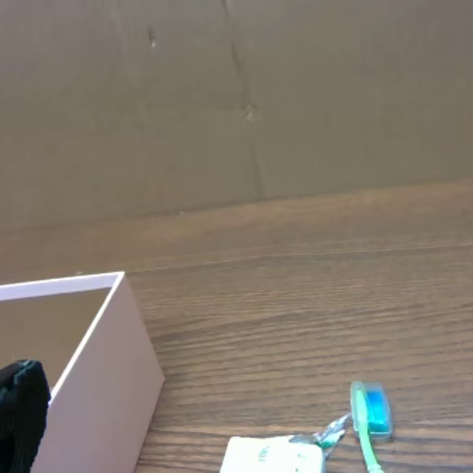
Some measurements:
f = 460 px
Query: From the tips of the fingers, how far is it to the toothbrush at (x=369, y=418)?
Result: 0.220 meters
